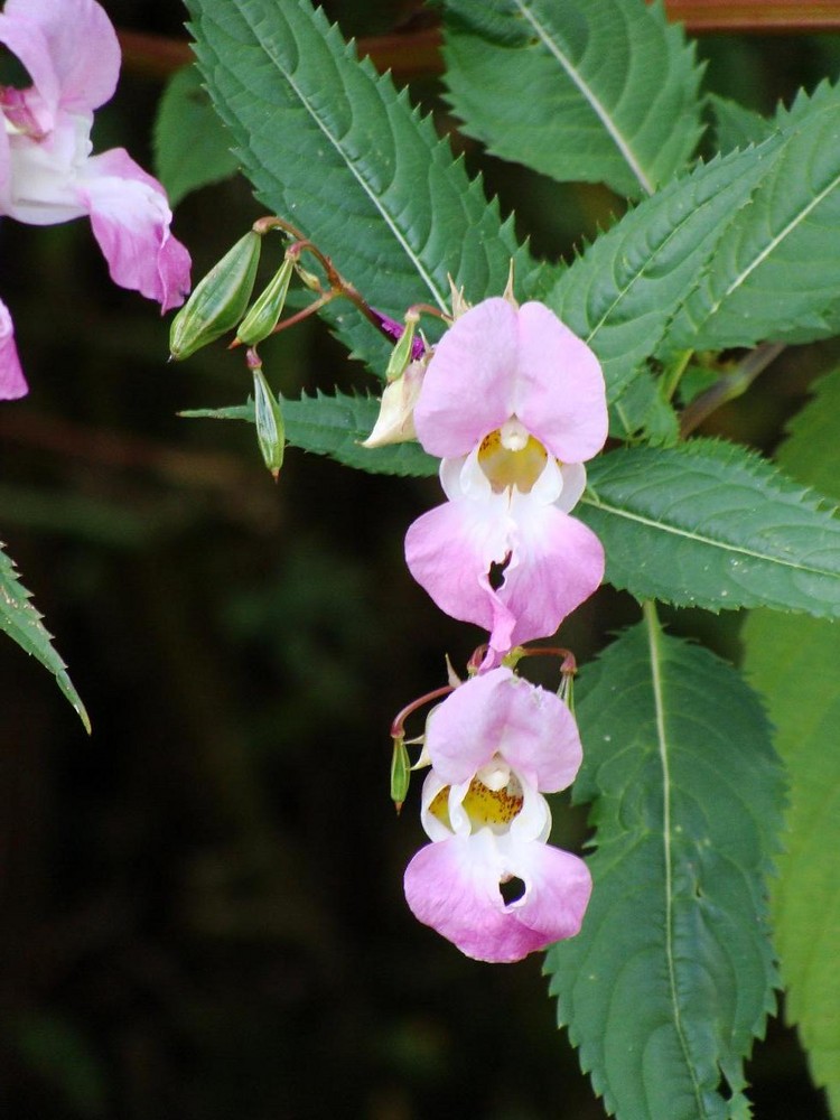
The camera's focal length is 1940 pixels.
- How far into the scene is the spotted flower center at (485, 799), counting from the camera?
A: 4.0 inches
B: 1.9 inches
C: 0.9 inches
D: 8.7 inches
- D
- i need the depth for the pink flower cluster at (516, 594)
A: 8.2 inches
B: 4.1 inches
- A
- How far are the green leaf at (652, 263) and the spotted flower center at (485, 799) from each other?
A: 5.0 inches
B: 1.3 inches
C: 2.5 inches
- C
